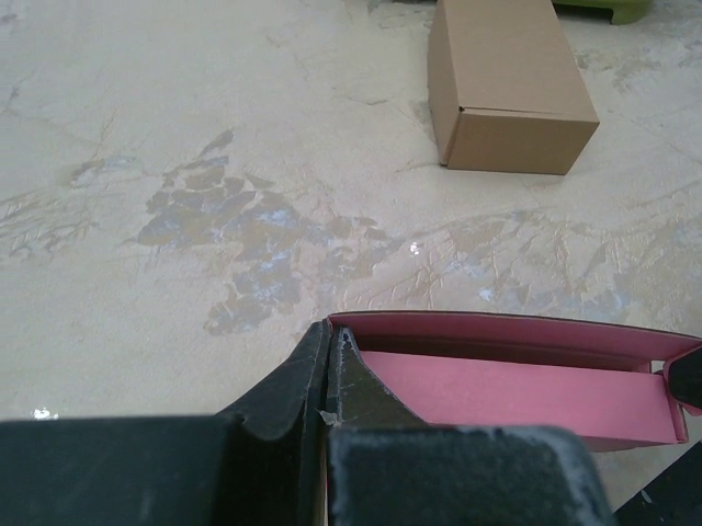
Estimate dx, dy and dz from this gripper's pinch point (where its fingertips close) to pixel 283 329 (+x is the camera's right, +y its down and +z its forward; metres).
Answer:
(-0.035, 0.012, 0.098)

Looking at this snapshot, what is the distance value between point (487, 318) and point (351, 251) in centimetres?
14.5

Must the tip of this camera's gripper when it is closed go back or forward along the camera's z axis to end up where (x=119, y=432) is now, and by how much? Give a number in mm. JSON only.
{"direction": "back", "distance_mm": 115}

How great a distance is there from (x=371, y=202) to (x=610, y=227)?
16.6cm

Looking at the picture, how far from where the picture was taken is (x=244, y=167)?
0.314 m

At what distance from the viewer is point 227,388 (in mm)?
227

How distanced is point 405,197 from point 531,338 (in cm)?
17.2

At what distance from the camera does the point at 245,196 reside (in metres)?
0.299

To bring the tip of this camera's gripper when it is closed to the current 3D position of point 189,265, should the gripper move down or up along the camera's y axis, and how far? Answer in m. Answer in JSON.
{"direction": "up", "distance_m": 0.025}

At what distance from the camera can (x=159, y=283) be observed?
0.851 feet

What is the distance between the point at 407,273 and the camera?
0.881 ft

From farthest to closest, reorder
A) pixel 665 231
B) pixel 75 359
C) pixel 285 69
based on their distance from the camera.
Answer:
1. pixel 285 69
2. pixel 665 231
3. pixel 75 359

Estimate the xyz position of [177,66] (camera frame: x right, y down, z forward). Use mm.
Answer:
(-162, -179, 379)

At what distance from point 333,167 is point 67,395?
0.710 feet

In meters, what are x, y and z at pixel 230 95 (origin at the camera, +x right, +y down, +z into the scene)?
(-0.107, -0.144, 0.358)

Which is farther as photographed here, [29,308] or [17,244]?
[17,244]

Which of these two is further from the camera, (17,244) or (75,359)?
(17,244)

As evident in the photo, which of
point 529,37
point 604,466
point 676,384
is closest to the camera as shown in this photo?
point 676,384

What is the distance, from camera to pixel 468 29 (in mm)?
328

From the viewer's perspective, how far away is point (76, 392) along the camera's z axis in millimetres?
223

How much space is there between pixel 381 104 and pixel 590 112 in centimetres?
15.8

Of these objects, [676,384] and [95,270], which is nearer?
[676,384]

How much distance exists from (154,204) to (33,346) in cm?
11.2

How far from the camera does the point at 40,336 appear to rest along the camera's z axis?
239mm

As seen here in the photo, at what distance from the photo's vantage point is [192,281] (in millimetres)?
261

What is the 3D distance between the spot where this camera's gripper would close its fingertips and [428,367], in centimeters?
3.4

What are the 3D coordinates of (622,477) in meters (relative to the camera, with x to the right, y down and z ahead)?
(0.130, 0.104, 0.209)
